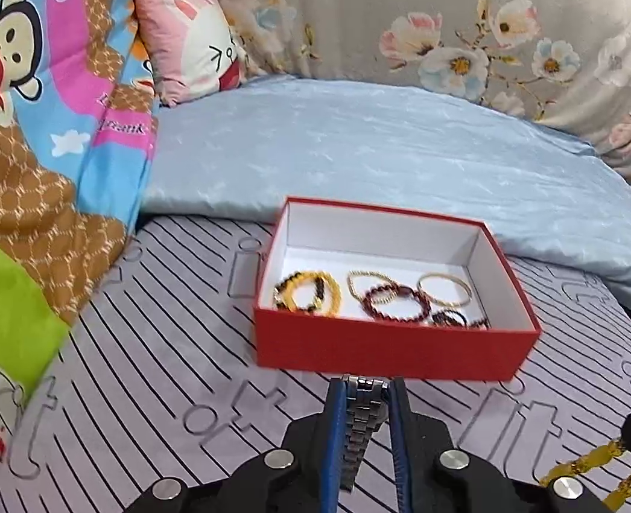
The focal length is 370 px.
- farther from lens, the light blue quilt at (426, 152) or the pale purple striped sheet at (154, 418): The light blue quilt
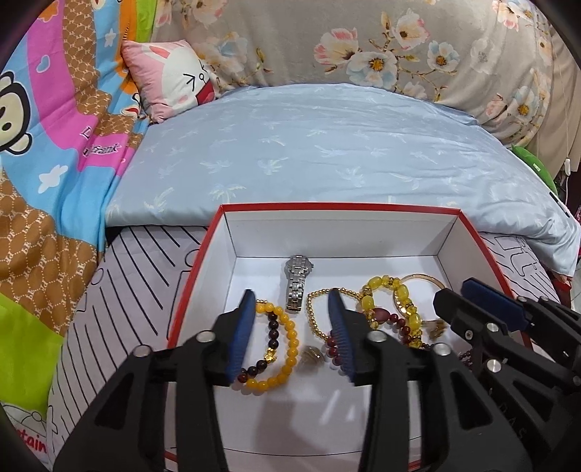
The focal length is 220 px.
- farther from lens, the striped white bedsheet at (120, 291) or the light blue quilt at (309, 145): The light blue quilt
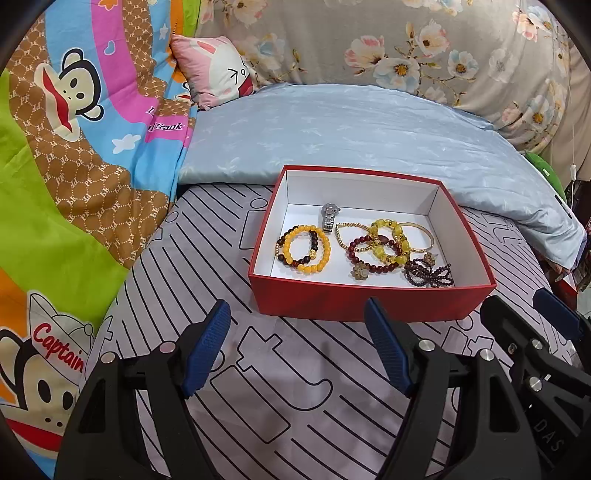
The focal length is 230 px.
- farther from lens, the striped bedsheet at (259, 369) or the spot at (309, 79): The spot at (309, 79)
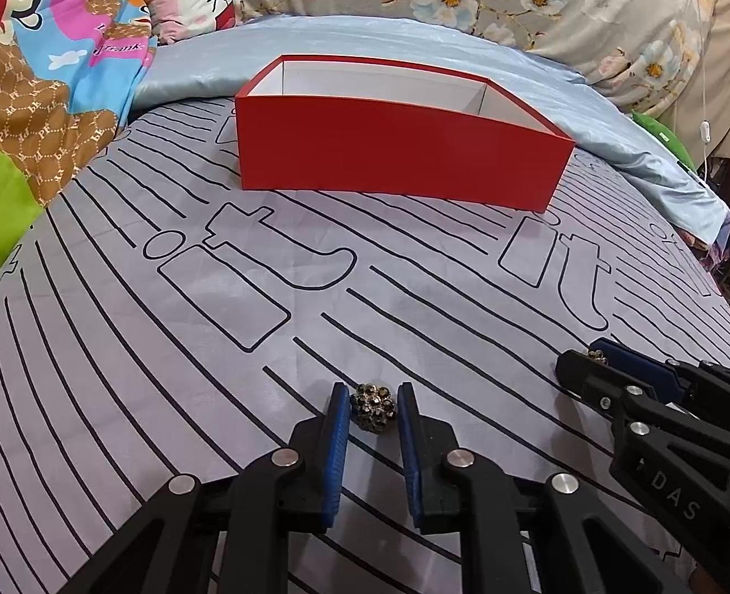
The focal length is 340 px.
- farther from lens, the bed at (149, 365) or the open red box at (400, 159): The open red box
